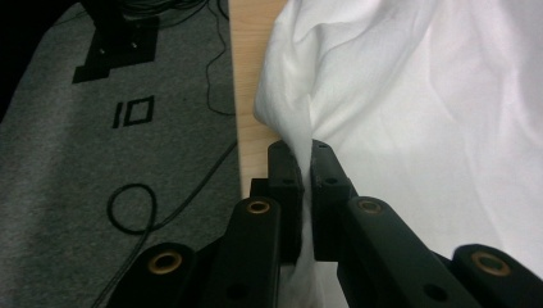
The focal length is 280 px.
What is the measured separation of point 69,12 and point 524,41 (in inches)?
74.53

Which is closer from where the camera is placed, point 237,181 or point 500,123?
point 500,123

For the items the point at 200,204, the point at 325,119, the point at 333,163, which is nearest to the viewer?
the point at 333,163

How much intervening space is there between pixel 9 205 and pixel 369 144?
115.0cm

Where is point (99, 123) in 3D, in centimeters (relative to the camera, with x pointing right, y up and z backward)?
(-63.7, 11.2, -102.1)

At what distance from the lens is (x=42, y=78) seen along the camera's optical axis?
1.192 meters

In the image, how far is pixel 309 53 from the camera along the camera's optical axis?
0.177 m

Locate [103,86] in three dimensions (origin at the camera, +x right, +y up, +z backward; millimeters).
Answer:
(-687, 275, -1125)

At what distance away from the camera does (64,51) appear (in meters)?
1.278

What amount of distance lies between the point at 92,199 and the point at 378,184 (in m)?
0.942

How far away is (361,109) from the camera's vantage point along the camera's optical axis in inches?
6.84

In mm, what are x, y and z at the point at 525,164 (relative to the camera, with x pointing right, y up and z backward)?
(144, -6, -157)

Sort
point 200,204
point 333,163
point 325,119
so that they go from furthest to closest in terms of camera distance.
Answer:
1. point 200,204
2. point 325,119
3. point 333,163

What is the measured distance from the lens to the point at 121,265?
0.744 m

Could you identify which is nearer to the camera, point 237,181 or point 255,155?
point 255,155

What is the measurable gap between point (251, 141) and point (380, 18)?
0.434 ft

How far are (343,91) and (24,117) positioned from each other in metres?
1.367

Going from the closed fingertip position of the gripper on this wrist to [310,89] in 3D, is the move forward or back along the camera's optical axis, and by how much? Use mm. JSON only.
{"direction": "forward", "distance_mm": 53}

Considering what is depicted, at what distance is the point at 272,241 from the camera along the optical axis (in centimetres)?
6.2

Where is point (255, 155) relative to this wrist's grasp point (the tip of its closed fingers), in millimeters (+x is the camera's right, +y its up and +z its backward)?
(-19, 6, -54)

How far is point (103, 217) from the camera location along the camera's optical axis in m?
0.822

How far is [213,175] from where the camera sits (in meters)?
0.857

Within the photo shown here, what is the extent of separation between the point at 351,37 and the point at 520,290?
0.568 ft

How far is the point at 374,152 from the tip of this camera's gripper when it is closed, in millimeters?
74

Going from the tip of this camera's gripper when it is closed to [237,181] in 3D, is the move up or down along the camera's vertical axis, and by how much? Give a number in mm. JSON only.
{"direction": "down", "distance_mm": 75}

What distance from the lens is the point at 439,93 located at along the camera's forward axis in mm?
185

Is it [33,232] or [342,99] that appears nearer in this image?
[342,99]
